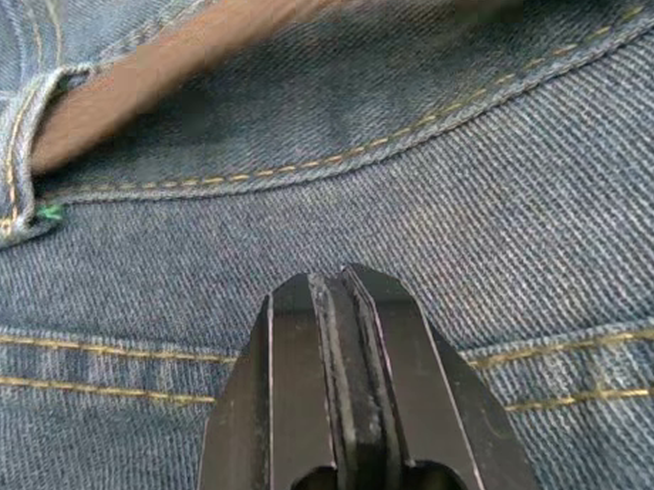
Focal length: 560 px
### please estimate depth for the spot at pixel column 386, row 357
about 0.069 m

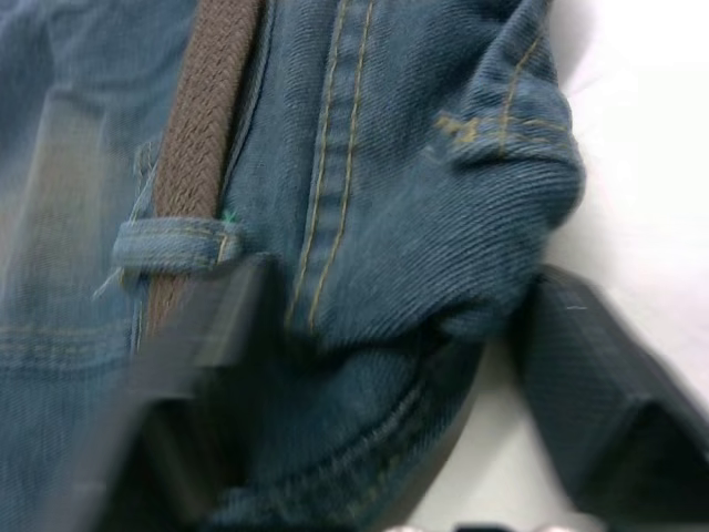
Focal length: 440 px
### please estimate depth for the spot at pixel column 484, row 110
about 0.082 m

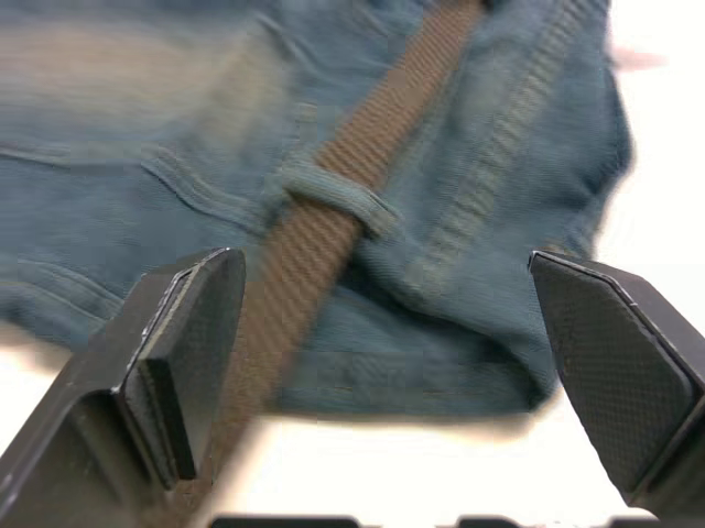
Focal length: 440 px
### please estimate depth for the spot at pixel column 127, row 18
about 0.254 m

